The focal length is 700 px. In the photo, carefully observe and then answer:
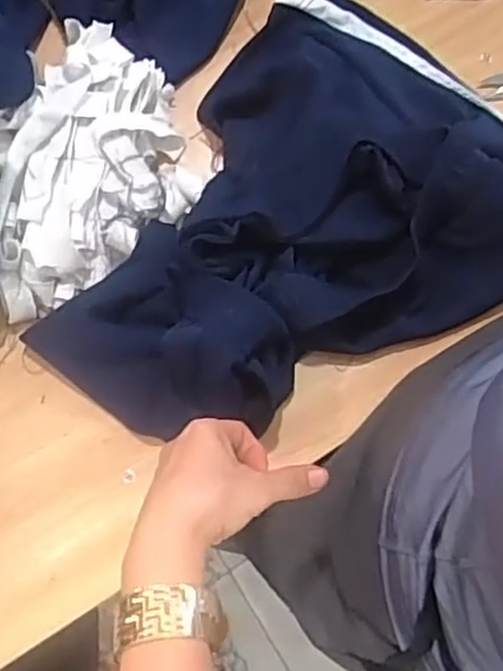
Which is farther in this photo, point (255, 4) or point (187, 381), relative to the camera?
point (255, 4)

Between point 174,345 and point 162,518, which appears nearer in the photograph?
point 162,518

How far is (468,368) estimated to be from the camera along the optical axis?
492 millimetres

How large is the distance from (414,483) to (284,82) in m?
0.340

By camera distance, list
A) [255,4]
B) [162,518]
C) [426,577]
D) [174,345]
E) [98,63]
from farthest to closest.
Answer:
[255,4]
[98,63]
[174,345]
[426,577]
[162,518]

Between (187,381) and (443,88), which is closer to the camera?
(187,381)

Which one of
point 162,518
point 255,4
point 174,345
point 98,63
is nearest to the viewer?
point 162,518

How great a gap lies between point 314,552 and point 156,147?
360 millimetres

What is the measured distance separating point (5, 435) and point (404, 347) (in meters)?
0.332

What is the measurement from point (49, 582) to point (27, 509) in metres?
0.059

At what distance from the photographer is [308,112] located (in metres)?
0.575

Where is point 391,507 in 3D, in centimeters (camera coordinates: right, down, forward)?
(9.6, 11.8, 48.6)

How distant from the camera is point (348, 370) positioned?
0.571 meters

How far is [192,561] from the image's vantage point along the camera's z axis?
1.143ft

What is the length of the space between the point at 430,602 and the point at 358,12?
19.47 inches

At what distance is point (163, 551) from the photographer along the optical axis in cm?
34.8

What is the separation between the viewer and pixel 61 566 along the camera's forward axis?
544 millimetres

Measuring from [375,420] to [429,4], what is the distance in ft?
1.258

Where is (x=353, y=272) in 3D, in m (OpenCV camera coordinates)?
(0.083, -0.051, 0.569)

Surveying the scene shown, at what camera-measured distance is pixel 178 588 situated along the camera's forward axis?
1.105 ft

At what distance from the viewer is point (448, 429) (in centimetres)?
47.0

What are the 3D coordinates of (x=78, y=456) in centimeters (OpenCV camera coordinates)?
(-14.0, 9.7, 56.4)

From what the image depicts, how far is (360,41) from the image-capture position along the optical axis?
626mm
